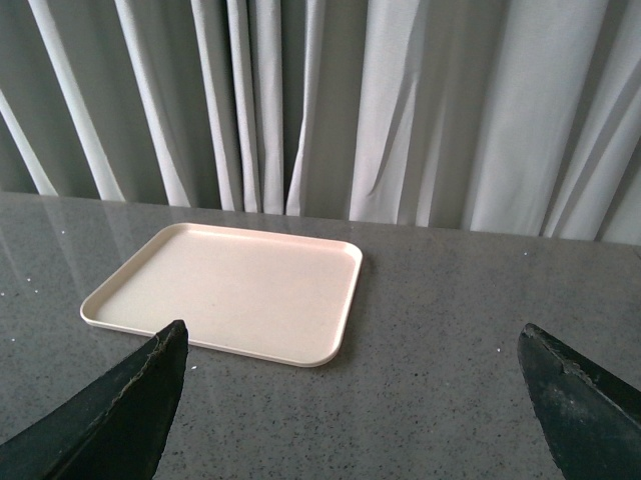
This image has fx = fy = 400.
Q1. Along the viewing direction, how far away is the spot at (263,294)? (Unit: millimeters)
A1. 496

Q2. Along the viewing direction, how far away is the spot at (410,339)? (Unit: millimeters)
A2. 433

Q3. Along the viewing direction, how far away is the spot at (497,389)? (Unit: millimeters)
A3. 378

Q4. Along the viewing direction, how far away is the spot at (312,300)? (Unit: millimeters)
A4. 487

Q5. Along the viewing direction, how far away is the spot at (454,169)? (Unit: millimeters)
A5. 594

Q6. Along the viewing direction, how far away is the spot at (109,180)? (Unit: millimeters)
A6. 705

